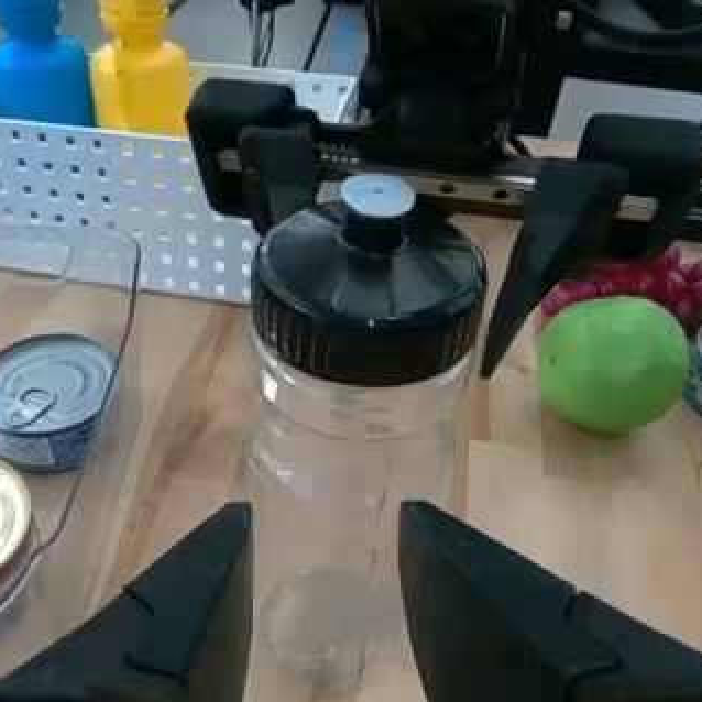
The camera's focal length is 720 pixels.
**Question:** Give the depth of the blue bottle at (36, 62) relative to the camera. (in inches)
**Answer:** 20.0 inches

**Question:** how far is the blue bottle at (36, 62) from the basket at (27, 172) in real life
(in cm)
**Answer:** 8.6 centimetres

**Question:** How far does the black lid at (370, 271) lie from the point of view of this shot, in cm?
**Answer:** 19.3 centimetres

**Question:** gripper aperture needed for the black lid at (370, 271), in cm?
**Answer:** 6.4 centimetres

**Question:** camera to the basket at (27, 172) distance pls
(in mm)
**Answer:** 493 millimetres

